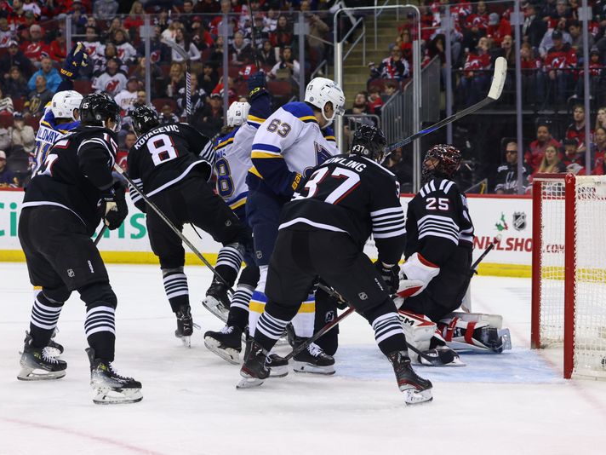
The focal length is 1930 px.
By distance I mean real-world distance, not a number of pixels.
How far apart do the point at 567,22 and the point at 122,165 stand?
14.4 feet

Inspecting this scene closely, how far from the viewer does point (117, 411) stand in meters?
6.98

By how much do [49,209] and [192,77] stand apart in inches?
427

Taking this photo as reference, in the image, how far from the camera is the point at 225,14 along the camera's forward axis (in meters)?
18.2

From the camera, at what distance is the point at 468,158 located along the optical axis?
16857 mm

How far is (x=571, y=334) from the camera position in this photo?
8.14 metres

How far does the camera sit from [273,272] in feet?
24.3

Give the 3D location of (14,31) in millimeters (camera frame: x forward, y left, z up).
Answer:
(20615, 3081, 2092)

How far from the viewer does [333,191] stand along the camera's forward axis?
23.4 ft

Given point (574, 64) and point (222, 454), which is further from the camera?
point (574, 64)

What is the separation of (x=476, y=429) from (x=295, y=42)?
11.6 metres

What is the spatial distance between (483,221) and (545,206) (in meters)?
3.76

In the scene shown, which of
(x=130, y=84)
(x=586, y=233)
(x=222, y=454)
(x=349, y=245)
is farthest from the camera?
(x=130, y=84)

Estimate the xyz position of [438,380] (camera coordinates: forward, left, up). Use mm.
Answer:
(8210, -577, -649)

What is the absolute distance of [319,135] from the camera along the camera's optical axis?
335 inches

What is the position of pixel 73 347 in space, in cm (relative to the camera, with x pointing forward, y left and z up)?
(983, 117, -61)

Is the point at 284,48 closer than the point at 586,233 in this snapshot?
No

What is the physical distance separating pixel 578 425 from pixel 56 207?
2230 mm

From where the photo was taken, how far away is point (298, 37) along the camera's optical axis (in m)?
17.9

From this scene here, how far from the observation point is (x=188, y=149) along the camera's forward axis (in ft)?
31.1

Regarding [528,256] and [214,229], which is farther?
[528,256]

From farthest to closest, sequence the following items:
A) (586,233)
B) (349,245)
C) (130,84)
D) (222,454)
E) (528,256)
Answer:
1. (130,84)
2. (528,256)
3. (586,233)
4. (349,245)
5. (222,454)

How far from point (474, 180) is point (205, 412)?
32.5 feet
